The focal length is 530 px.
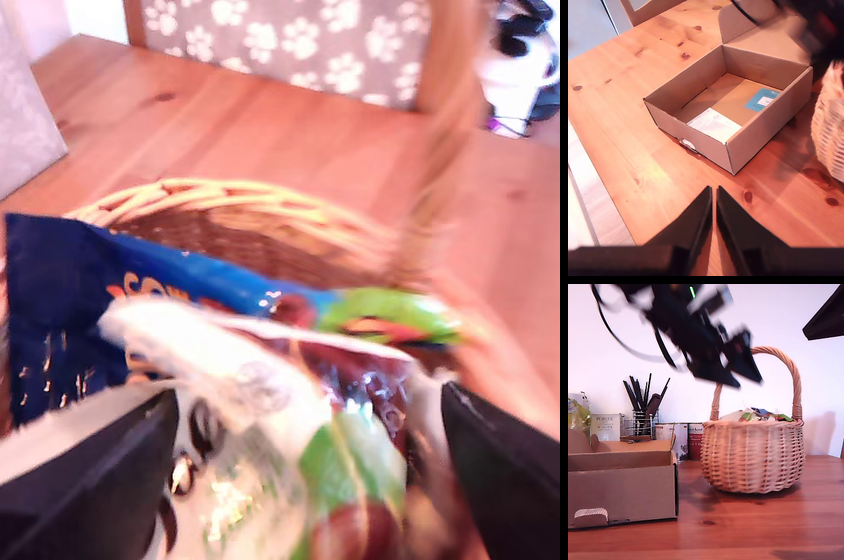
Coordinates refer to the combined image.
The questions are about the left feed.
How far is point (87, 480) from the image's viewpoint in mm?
88

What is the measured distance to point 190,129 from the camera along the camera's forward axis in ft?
1.578

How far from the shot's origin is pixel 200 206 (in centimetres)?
25.9

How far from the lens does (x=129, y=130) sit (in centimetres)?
48.3

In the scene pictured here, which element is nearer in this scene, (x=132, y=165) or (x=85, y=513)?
(x=85, y=513)

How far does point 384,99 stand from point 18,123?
0.993ft

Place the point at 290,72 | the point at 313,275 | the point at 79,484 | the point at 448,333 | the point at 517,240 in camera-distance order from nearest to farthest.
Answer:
the point at 79,484 < the point at 448,333 < the point at 313,275 < the point at 517,240 < the point at 290,72

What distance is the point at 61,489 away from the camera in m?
0.085

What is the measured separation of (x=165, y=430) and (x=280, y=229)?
14.4 centimetres

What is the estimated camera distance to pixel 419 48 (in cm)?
43.3

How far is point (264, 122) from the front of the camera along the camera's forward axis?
48.5 centimetres

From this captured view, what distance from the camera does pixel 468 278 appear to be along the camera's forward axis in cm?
36.8

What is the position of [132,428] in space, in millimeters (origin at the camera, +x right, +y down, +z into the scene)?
(-30, 30, 107)

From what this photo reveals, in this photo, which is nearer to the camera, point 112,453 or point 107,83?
point 112,453

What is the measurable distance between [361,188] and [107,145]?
22.7 centimetres

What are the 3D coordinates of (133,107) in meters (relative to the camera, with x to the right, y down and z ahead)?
(-0.138, -0.162, 0.505)

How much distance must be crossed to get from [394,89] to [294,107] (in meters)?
0.093
